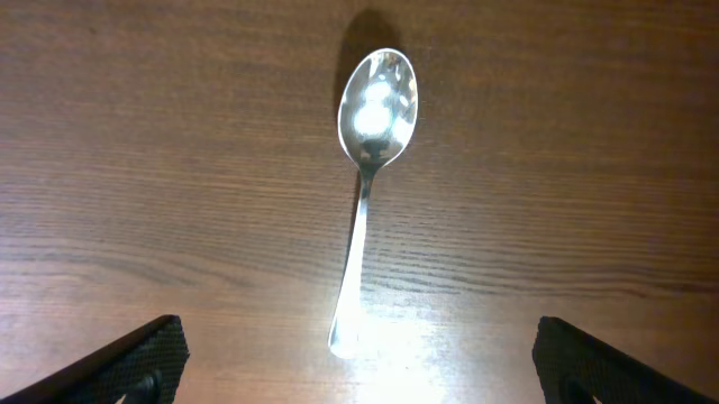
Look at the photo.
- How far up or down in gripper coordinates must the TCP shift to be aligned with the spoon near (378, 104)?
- In the tool frame, the vertical correction needed to align with the spoon near (378, 104) is 39 millimeters up.
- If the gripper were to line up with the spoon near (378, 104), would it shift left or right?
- Measured against the claw, the spoon near (378, 104) lies right.
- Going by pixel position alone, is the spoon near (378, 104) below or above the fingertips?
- The spoon near (378, 104) appears above the fingertips in the picture.
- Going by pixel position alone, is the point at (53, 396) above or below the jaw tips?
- The point at (53, 396) appears below the jaw tips in the frame.
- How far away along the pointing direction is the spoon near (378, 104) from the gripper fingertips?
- The forward offset of the spoon near (378, 104) from the gripper's fingertips along the approach axis is 112 millimeters.
